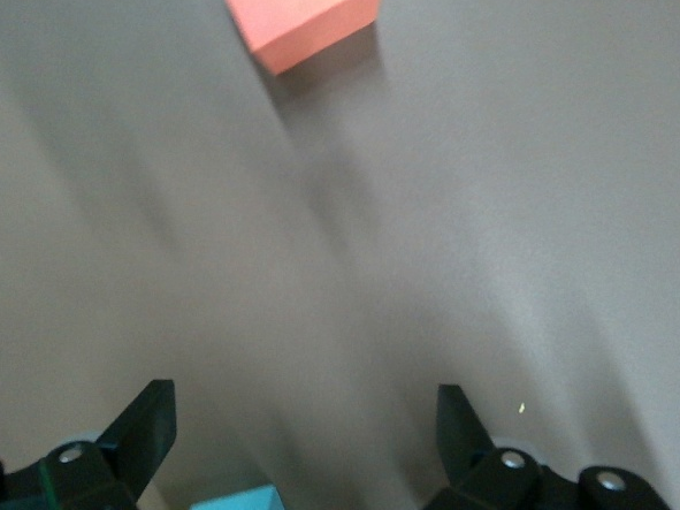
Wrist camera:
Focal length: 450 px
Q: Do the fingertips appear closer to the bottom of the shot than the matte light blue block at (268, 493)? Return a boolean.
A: False.
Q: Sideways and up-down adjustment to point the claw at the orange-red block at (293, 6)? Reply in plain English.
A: Shift 0.6 centimetres left and 15.3 centimetres up.
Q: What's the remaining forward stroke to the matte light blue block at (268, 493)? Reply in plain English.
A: 10.4 centimetres in the pointing direction.
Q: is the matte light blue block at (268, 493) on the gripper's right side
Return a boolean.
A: false
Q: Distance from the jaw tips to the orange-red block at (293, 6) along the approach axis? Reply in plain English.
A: Close to 2.5 centimetres.
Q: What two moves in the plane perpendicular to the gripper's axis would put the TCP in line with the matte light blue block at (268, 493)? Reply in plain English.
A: It's 3.1 centimetres left and 10.7 centimetres down.
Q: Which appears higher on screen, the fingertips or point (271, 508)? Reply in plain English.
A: The fingertips are higher in the image.
